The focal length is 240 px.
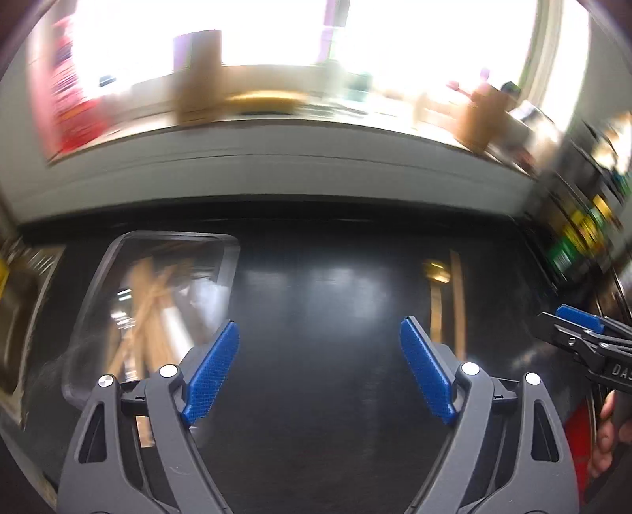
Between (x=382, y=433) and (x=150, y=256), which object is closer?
(x=382, y=433)

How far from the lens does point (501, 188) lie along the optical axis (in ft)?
1.38

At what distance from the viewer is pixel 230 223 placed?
39.4 centimetres

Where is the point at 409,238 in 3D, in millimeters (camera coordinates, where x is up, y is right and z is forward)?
(34, 172, 426)

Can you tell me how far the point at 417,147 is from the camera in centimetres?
34.8

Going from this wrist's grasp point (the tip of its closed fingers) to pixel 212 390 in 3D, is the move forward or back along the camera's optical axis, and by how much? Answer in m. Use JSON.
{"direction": "back", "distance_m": 0.051}

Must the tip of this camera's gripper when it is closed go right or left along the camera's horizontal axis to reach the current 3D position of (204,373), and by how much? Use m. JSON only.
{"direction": "left", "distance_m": 0.041}

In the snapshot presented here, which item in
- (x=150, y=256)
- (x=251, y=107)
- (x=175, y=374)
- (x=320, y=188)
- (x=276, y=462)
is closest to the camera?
(x=175, y=374)

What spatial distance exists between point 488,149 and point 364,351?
1.407ft

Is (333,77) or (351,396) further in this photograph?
(333,77)

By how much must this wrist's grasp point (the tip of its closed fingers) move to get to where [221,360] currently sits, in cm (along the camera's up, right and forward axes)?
(-1.0, -4.1, -3.8)

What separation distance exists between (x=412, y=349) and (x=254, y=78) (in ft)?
1.31

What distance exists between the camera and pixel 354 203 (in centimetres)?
41.5

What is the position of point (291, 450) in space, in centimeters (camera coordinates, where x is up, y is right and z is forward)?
(-20.3, -2.6, 19.5)

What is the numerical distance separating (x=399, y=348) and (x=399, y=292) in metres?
0.09

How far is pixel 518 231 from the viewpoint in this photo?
0.47 m

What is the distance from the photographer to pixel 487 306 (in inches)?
13.60

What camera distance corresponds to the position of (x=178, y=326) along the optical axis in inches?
10.35

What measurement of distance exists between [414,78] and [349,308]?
37.9cm

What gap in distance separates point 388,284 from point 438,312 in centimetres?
9.0

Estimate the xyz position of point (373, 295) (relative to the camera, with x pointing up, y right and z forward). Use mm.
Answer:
(-55, 81, 337)

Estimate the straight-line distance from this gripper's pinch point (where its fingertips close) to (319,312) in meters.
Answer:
0.18

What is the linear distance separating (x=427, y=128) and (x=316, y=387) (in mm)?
451

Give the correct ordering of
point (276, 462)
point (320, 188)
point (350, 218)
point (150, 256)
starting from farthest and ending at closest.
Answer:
1. point (350, 218)
2. point (320, 188)
3. point (150, 256)
4. point (276, 462)

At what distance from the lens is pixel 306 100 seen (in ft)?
1.01

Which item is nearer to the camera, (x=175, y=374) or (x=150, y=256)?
(x=175, y=374)

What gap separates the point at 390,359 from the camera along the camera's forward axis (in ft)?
0.91
